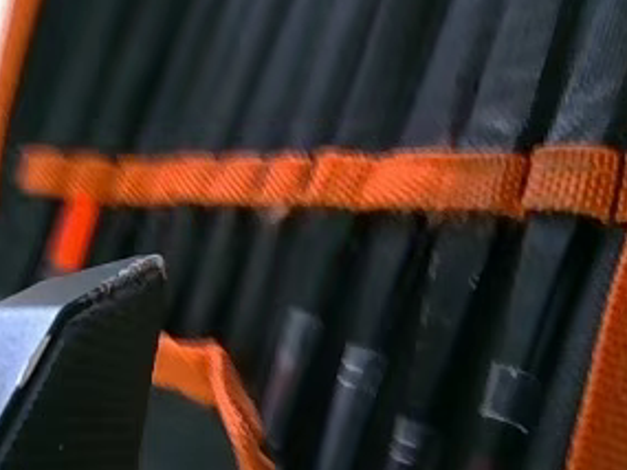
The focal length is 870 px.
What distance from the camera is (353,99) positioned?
158mm

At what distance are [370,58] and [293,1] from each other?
0.133ft

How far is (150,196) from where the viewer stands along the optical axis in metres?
0.198

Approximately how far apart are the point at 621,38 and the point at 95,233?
13.4 centimetres

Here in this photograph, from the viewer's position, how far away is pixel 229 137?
18.7 cm

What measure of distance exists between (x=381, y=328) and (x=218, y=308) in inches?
1.71

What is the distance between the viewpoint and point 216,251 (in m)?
0.175

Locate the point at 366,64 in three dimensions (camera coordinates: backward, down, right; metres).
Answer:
(-0.158, -0.031, 0.010)

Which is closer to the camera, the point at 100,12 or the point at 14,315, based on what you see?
the point at 14,315

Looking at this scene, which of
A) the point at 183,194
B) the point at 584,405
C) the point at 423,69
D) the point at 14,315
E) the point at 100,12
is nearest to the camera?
the point at 14,315

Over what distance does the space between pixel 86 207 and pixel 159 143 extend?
0.080ft

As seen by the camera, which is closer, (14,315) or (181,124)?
(14,315)

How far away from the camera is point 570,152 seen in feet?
0.390

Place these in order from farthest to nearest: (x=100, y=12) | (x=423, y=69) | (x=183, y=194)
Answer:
(x=100, y=12) > (x=183, y=194) > (x=423, y=69)

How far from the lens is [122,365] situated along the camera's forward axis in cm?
8.8

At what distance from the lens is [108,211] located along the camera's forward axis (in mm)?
210

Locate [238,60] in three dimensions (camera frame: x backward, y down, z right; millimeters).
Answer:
(-193, -39, -16)

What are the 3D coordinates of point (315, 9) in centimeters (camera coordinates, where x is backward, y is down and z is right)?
(-17.9, -4.7, 0.1)

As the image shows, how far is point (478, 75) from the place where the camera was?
5.58 inches

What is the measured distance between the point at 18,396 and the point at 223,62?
0.471 feet

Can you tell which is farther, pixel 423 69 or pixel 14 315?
pixel 423 69

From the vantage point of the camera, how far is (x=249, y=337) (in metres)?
0.159
